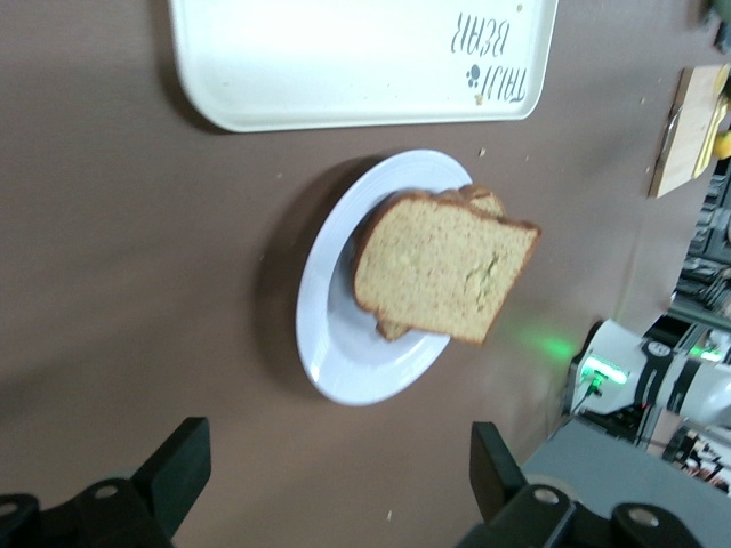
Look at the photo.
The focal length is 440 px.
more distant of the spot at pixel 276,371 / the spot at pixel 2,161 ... The spot at pixel 276,371
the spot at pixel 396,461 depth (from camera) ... 0.521m
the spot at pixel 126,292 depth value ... 0.251m
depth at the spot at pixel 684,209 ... 1.136m
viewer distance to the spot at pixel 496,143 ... 0.460m
